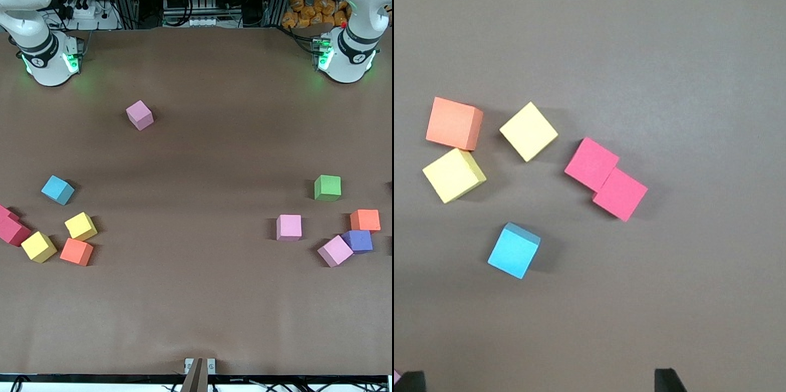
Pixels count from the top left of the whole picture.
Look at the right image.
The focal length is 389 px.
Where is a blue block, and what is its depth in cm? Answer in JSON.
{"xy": [515, 249], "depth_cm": 58.9}
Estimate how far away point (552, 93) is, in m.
0.60
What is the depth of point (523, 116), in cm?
54.8
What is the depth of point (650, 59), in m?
0.59
